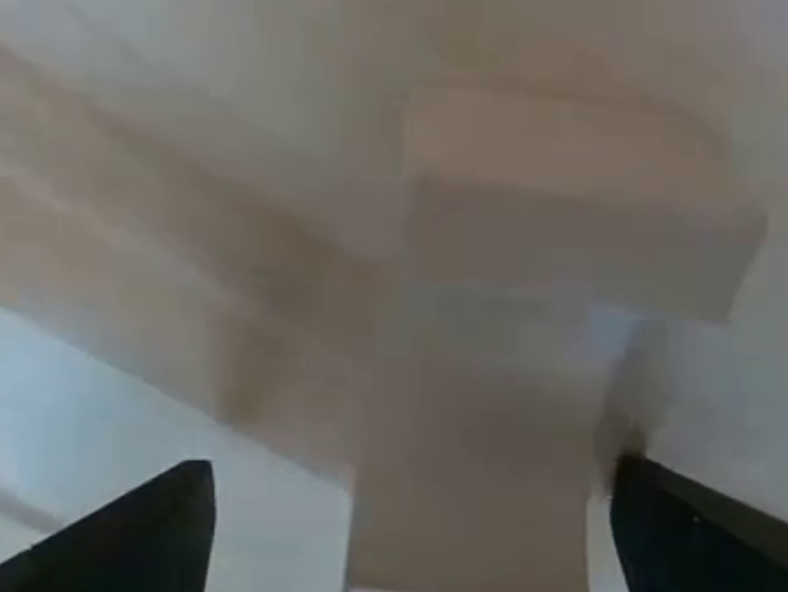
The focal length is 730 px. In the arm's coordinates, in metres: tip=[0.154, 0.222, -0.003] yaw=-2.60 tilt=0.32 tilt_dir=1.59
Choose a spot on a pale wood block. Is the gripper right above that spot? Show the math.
Pale wood block: pixel (519, 387)
Going straight down, the gripper lands at: (417, 491)
Error right in the image ≈ 0.013 m
Error up in the image ≈ 0.014 m
Image right, in the arm's axes = (cos(yaw), sin(yaw)) = (cos(-2.60), sin(-2.60)) = (-0.857, -0.516)
Image up, in the arm's axes = (-sin(yaw), cos(yaw)) = (0.516, -0.857)
Move = error right × image right + error up × image up = 0.013 × (-0.857, -0.516) + 0.014 × (0.516, -0.857) = (-0.004, -0.019) m
Goal = tip + move = (0.154, 0.222) + (-0.004, -0.019) = (0.150, 0.203) m
Distance to move = √((-0.004)² + (-0.019)²) = 0.019 m
Lined up (within 0.02 m)? 0.019 < 0.02, so yes
